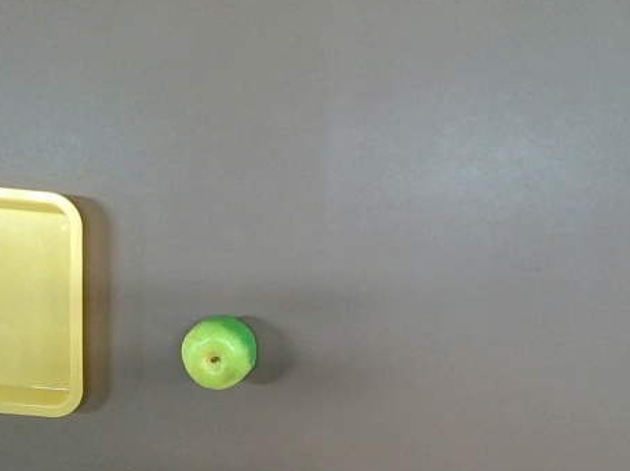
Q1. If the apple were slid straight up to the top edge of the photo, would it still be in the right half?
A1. No

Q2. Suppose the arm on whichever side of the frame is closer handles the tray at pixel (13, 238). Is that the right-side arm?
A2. No

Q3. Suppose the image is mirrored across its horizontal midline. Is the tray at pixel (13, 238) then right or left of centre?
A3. Left

